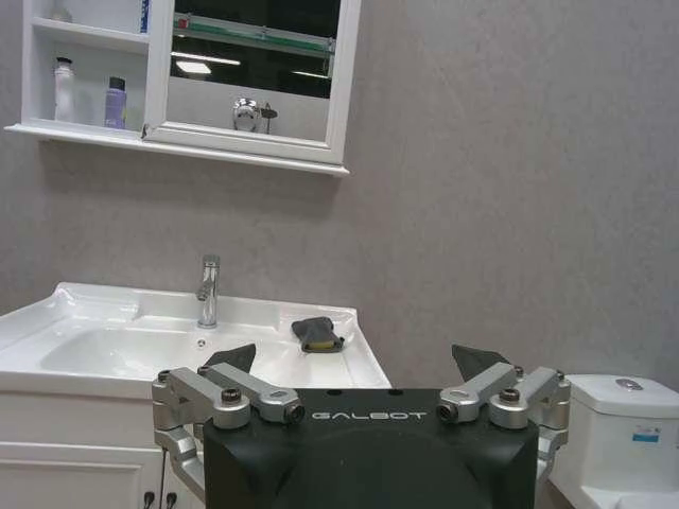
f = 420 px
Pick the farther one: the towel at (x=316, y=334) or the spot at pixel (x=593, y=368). The spot at pixel (x=593, y=368)
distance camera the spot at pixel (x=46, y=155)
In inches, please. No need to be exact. Approximately 39 in
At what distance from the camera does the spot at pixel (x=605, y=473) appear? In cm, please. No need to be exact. Approximately 109 cm
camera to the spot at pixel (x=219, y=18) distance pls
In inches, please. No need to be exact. Approximately 37 in
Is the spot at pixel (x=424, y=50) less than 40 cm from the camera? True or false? False
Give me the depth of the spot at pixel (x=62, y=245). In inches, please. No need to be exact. Approximately 41 in
